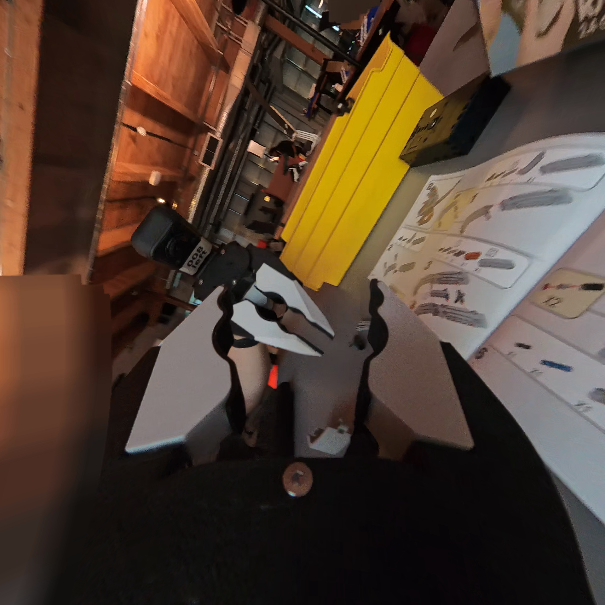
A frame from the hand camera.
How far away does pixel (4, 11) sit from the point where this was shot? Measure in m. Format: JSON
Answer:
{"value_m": 1.880}
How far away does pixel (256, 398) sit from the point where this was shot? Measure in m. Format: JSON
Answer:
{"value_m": 0.442}
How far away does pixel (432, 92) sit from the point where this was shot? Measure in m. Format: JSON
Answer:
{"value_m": 0.297}
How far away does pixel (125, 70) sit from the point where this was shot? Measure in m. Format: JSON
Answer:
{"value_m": 2.059}
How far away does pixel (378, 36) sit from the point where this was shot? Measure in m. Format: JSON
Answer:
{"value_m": 2.442}
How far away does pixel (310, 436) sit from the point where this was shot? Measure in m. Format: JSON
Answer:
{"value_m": 0.231}
